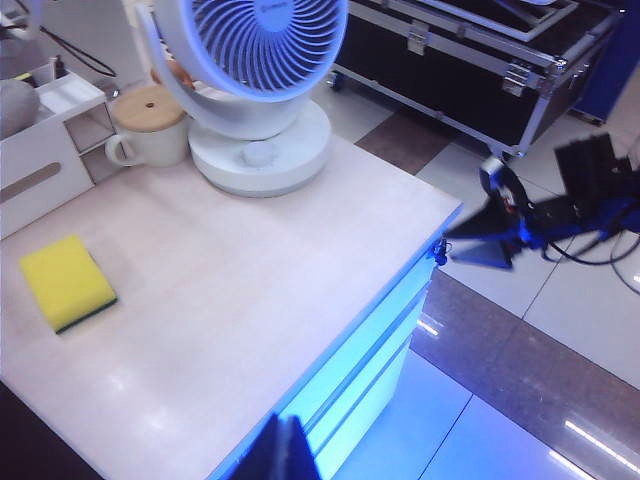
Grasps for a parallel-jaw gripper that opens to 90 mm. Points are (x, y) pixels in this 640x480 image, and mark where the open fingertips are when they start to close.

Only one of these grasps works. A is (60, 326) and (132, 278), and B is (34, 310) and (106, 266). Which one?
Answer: B

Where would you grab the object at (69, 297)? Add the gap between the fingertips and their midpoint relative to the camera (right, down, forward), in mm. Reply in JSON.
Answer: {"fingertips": [[30, 306], [109, 266]], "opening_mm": 89, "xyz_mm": [-296, 51, 525]}

